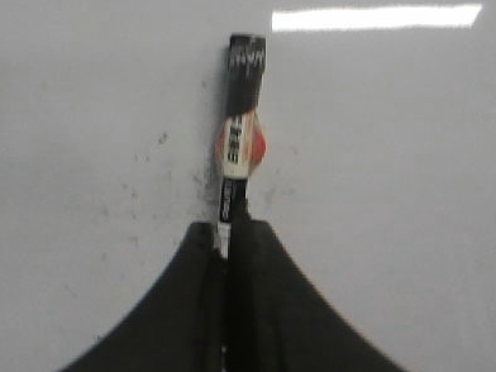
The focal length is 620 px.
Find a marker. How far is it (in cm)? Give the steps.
Position in the image: (241, 141)
Edge pixels: (215, 146), (265, 146)
Apparent span = 265 - 215 = 50 px
Actual span ≈ 2.8 cm
Distance from the camera = focal length * actual span / apparent span = 620 * 2.8 / 50 = 34.7 cm
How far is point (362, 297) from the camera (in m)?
0.382
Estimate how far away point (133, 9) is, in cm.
35.9
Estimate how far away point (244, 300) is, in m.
0.099
